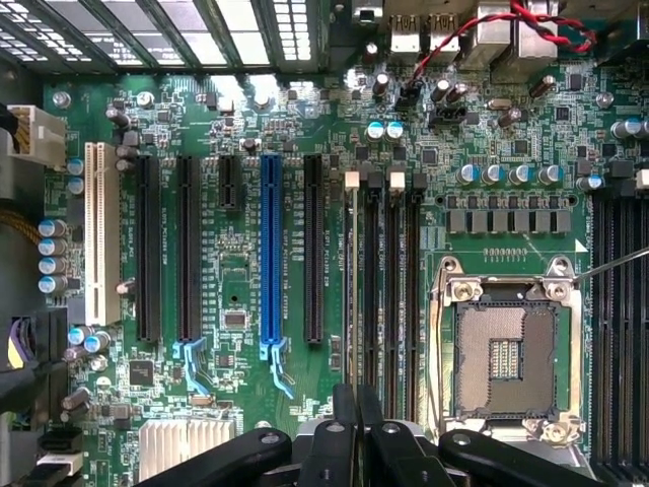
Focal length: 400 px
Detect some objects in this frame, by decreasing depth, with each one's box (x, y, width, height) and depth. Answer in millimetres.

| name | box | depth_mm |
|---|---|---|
| black expansion slot | [363, 172, 20, 216] | 198 |
| black memory slot | [343, 192, 15, 190] | 198 |
| black memory slot | [633, 201, 16, 275] | 197 |
| black expansion slot | [591, 193, 58, 291] | 197 |
| black memory slot | [614, 200, 21, 263] | 196 |
| black memory slot | [405, 191, 18, 231] | 195 |
| green computer motherboard | [45, 61, 597, 426] | 195 |
| black expansion slot | [134, 156, 27, 186] | 194 |
| silver heatsink | [139, 419, 96, 63] | 193 |
| black expansion slot | [303, 154, 21, 191] | 193 |
| black memory slot | [383, 190, 19, 228] | 193 |
| black expansion slot | [218, 155, 25, 56] | 192 |
| black expansion slot | [176, 156, 26, 186] | 191 |
| blue expansion slot | [260, 154, 33, 245] | 190 |
| white expansion slot | [84, 143, 37, 183] | 185 |
| white power connector | [6, 105, 61, 62] | 179 |

